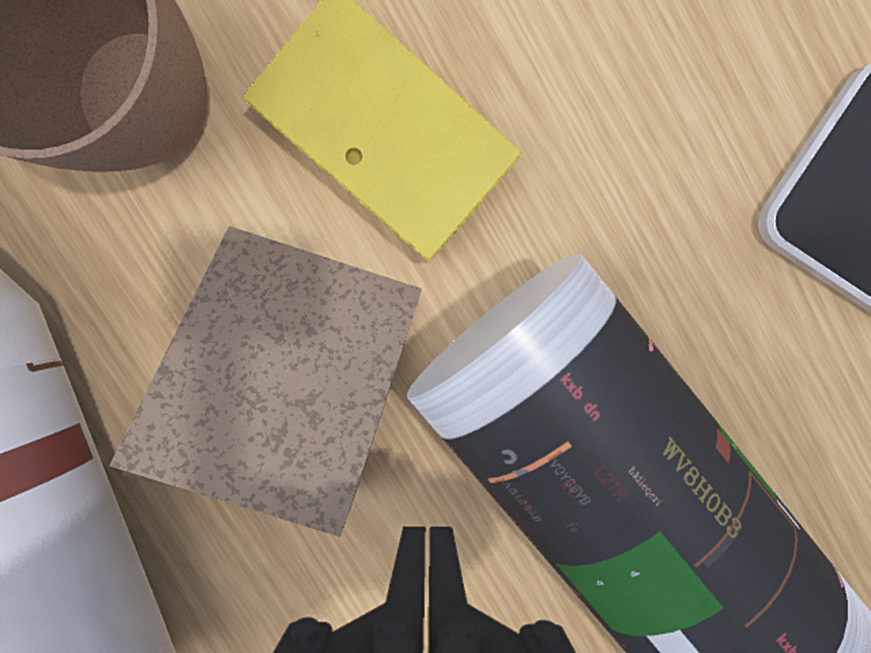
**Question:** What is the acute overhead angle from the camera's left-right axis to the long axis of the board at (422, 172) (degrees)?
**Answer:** 41

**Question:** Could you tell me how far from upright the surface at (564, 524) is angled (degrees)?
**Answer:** 54

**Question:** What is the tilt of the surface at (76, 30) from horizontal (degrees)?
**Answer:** 71

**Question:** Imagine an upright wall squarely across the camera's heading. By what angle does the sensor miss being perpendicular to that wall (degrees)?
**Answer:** 5

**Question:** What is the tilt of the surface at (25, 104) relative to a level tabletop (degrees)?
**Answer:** 77

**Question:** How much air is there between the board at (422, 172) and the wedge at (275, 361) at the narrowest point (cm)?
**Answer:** 0.9

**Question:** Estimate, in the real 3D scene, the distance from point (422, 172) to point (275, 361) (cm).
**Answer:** 7.7

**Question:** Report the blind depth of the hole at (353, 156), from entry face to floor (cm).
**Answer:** 0.5

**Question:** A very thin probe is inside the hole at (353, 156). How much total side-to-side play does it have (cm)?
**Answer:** 0.5

